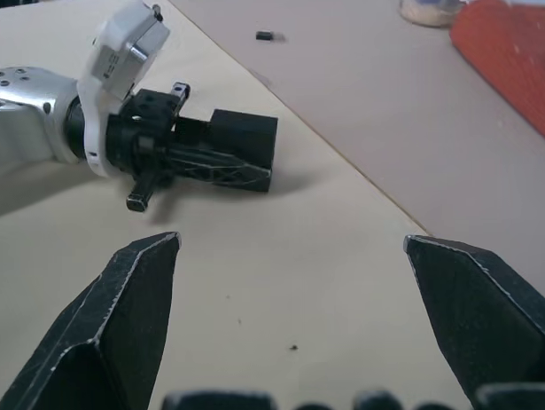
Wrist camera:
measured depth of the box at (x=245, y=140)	24 cm
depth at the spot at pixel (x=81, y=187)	25 cm
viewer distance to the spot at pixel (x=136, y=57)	19 cm
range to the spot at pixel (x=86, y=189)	25 cm
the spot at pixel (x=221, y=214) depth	24 cm
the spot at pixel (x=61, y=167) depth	26 cm
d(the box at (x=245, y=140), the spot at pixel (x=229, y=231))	6 cm
